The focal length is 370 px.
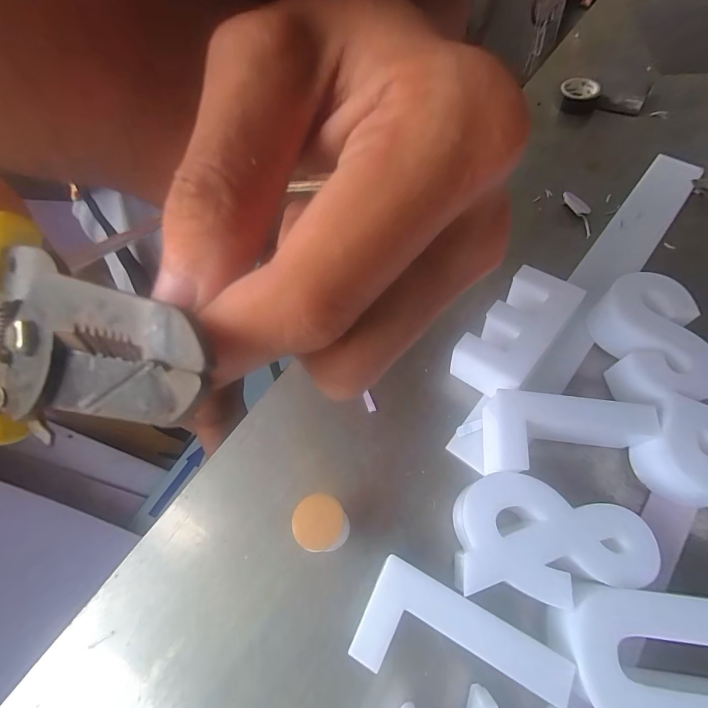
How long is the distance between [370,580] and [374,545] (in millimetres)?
22

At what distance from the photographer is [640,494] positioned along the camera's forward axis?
27.0cm

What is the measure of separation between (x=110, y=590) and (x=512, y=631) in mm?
269

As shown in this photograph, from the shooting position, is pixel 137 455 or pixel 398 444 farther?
pixel 137 455

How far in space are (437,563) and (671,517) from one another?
170mm

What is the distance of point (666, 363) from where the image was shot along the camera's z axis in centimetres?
27.5

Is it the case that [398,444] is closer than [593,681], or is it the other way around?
[593,681]

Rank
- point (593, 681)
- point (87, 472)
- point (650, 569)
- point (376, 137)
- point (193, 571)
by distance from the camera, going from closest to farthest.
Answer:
1. point (376, 137)
2. point (593, 681)
3. point (650, 569)
4. point (193, 571)
5. point (87, 472)

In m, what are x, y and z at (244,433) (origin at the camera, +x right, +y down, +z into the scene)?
(-0.092, 0.067, 0.311)

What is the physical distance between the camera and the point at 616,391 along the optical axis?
0.981 ft

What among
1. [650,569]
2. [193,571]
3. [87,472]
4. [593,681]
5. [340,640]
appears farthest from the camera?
[87,472]

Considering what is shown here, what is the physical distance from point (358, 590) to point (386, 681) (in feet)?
0.167

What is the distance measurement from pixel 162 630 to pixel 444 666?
0.189 m

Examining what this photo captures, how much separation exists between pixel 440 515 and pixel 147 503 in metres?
0.913

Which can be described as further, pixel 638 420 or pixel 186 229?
pixel 638 420

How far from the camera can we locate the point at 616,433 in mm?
273

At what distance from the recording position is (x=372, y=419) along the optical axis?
1.020ft

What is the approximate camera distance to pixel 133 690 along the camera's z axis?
9.29 inches

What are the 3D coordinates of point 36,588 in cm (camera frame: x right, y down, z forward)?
(-75.1, 55.7, 88.1)

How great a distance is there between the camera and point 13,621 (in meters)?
0.816

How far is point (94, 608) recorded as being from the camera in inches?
10.16

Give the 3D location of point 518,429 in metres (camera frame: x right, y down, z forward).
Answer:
(0.115, 0.053, 0.256)

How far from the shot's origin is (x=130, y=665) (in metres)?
0.242
